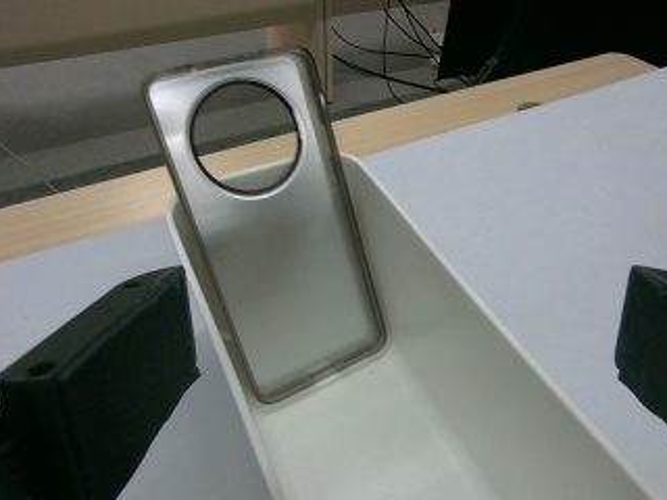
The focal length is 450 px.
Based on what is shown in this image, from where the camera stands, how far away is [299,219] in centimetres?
22.2

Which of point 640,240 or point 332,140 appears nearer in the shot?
point 332,140

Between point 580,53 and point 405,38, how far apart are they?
1146 millimetres

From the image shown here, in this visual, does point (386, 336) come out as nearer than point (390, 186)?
Yes

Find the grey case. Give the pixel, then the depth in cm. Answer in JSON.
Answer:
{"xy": [282, 259], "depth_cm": 22.2}

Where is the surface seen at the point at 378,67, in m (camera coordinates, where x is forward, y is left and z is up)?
(2.036, -0.205, 0.826)

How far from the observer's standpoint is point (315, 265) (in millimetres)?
229

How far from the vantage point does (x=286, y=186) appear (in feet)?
0.71

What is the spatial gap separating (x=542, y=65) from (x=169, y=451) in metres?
1.54

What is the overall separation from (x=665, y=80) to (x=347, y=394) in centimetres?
55.6

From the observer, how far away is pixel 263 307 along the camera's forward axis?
22.1 centimetres

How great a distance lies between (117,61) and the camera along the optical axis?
220.3cm

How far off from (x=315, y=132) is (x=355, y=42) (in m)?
2.23

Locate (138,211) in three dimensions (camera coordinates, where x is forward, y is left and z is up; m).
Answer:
(0.394, 0.163, 0.033)

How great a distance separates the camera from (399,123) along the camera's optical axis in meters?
0.49

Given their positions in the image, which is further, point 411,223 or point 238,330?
point 238,330

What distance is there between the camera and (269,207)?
21.6 centimetres

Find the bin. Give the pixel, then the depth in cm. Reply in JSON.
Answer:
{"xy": [470, 313], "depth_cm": 17.2}

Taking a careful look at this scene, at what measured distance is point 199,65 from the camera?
0.662 ft
